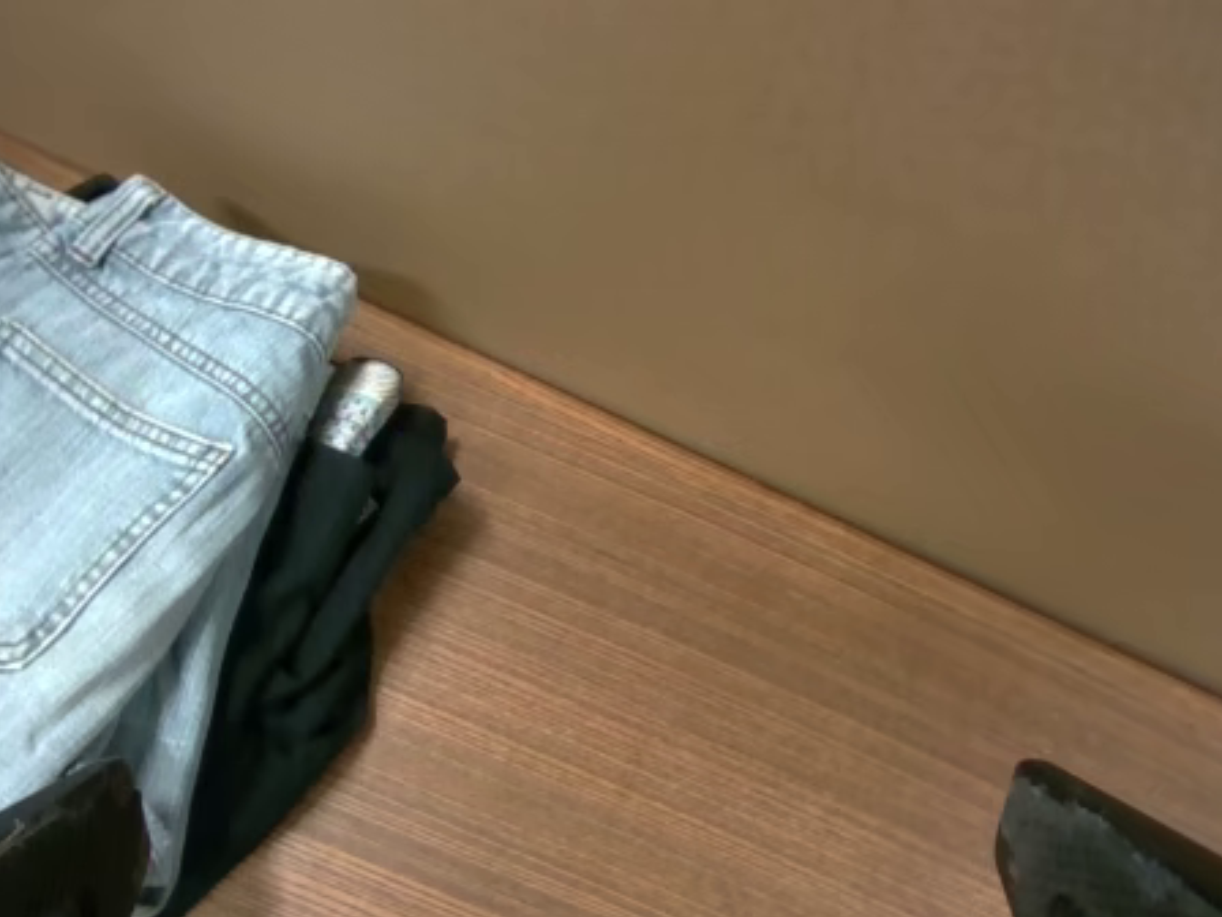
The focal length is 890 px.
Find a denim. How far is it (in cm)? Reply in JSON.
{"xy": [12, 397], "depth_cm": 36.5}
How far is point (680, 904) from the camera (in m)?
0.37
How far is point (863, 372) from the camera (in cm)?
36.3
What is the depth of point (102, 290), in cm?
39.2
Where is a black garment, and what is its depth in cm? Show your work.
Position in the image: (295, 670)
Opposite edges: (216, 882), (398, 411)
Span in pixels = √((398 - 216)² + (882 - 411)²) = 505 px
Actual span ≈ 20.8 cm
Distance = focal length × actual span / span in pixels = 890 × 20.8 / 505 = 36.7 cm
